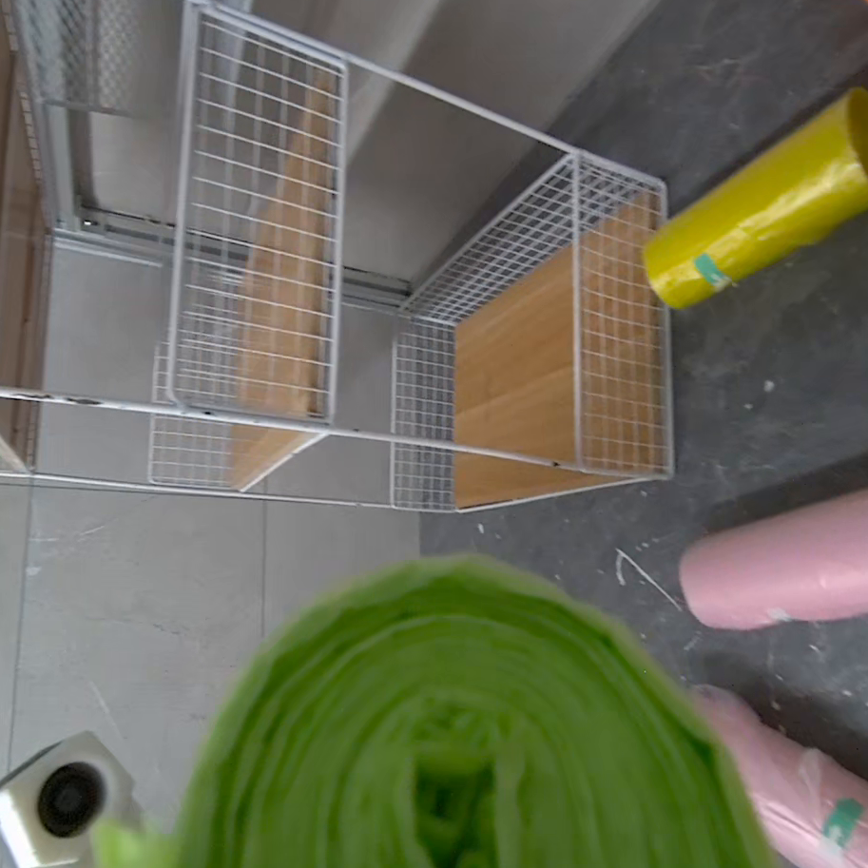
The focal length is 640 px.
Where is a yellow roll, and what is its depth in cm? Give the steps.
Position in the image: (830, 172)
Opposite edges: (746, 166), (803, 246)
Apparent size = √((803 − 746)² + (246 − 166)²) = 98 px
True size ≈ 5.0 cm
Depth = focal length × true size / apparent size = 640 × 5.0 / 98 = 32.7 cm
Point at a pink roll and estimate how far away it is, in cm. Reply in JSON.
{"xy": [830, 560], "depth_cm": 29.6}
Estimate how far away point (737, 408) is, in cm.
39.3
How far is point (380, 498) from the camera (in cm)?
85.4
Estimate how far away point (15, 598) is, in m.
0.66
